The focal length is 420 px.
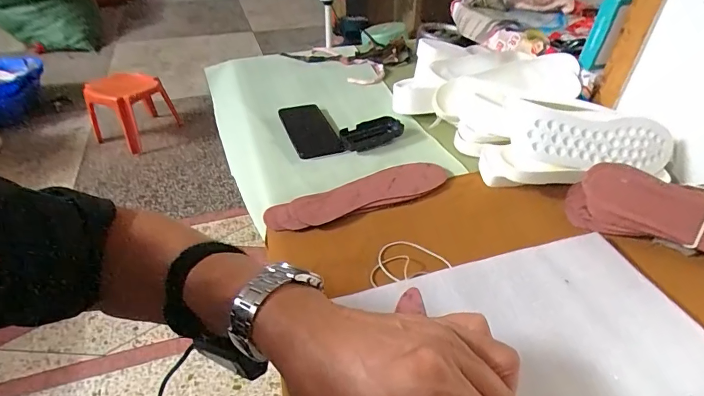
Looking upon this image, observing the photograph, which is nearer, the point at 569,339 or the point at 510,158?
the point at 569,339

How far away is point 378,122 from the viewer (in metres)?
0.730

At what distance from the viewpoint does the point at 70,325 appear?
1.229 meters

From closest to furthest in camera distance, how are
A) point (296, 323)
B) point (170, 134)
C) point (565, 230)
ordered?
point (296, 323) → point (565, 230) → point (170, 134)

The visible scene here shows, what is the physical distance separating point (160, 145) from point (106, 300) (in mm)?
1825

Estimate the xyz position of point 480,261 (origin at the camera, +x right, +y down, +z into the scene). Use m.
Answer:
(0.150, 0.075, 0.492)

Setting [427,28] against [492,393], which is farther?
[427,28]

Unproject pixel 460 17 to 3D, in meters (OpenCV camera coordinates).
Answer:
(0.266, -0.444, 1.032)

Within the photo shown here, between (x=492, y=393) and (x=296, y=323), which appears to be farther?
(x=296, y=323)

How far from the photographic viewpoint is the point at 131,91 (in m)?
1.792

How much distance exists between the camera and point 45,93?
7.288 feet

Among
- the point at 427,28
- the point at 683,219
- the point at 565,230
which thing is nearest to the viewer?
the point at 683,219

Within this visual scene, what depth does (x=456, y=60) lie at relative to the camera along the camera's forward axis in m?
0.810

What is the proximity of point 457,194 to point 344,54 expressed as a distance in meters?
0.546

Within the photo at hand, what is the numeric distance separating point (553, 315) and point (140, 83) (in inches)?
71.25

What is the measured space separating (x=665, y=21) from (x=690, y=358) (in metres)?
0.482

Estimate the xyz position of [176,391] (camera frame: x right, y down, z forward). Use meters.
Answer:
(-0.454, 0.502, 1.089)

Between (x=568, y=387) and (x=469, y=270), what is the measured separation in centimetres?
14.8

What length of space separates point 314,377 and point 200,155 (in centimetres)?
185.7

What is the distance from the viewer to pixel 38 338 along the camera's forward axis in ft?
3.920

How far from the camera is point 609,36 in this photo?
0.697 m

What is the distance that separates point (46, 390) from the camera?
1080mm

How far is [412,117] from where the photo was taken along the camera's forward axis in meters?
0.762
